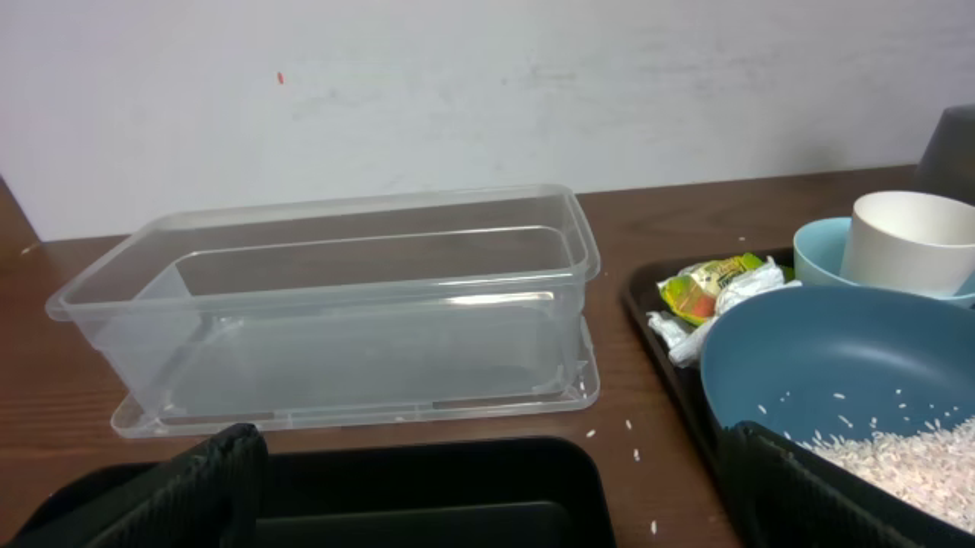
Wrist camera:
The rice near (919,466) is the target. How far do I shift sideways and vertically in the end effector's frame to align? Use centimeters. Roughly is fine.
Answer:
right 22 centimeters, down 13 centimeters
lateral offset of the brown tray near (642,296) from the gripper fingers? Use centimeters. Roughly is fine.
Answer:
right 12 centimeters
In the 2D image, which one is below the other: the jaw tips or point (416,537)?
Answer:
point (416,537)
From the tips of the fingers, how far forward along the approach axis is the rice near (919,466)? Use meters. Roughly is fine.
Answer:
0.11 meters
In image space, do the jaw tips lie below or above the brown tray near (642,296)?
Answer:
below
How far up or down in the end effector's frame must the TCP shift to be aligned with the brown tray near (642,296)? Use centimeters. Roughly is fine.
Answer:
down 12 centimeters
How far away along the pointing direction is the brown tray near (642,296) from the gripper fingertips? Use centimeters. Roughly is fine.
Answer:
29 centimeters
